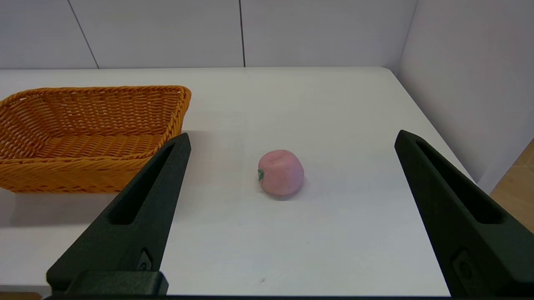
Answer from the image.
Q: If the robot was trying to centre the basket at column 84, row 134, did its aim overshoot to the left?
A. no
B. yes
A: A
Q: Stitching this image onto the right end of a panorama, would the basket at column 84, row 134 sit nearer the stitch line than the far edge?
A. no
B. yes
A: B
